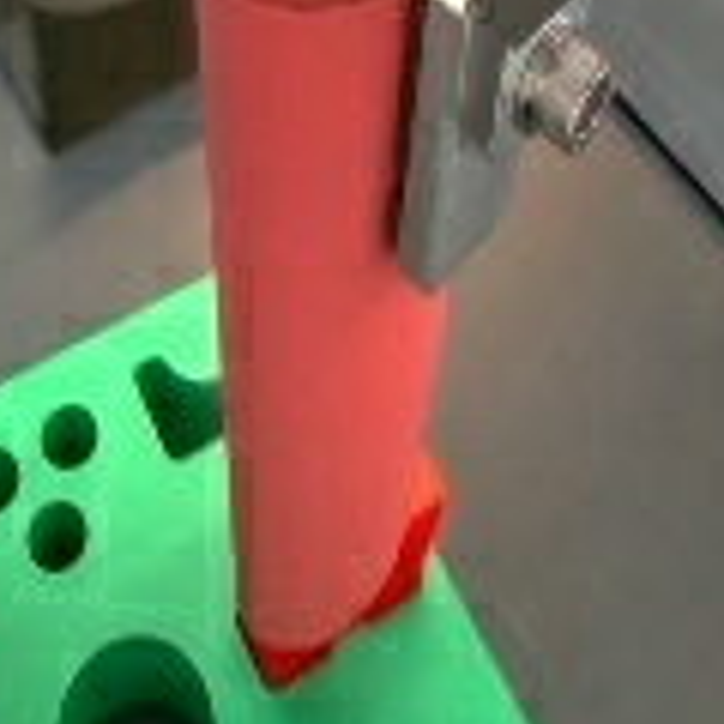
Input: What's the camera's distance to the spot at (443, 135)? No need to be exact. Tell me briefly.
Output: The spot at (443, 135) sits about 13 cm away.
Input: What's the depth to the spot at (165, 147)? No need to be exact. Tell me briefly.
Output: It's about 49 cm away.
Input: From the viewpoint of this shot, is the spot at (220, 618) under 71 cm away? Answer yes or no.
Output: yes
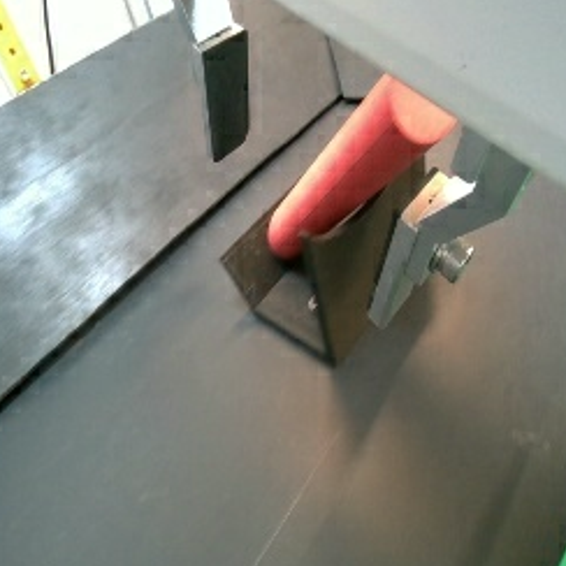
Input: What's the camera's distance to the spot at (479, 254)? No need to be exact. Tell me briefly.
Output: The spot at (479, 254) sits about 25 cm away.
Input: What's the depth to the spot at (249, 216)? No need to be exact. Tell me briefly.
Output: It's about 38 cm away.
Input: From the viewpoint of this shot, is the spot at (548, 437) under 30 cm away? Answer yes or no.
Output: yes
